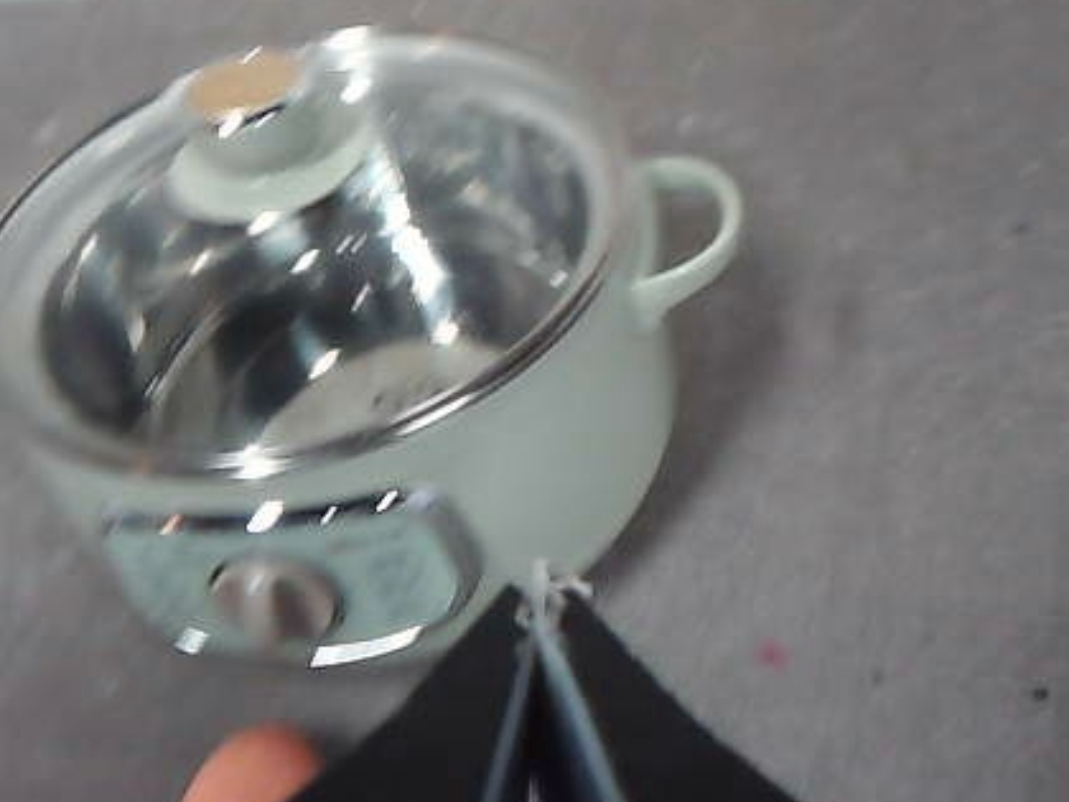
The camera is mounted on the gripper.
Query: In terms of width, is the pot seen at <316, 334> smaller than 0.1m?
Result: No
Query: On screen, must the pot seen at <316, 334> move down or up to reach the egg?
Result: Down
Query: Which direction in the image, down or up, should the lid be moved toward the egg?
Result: Down
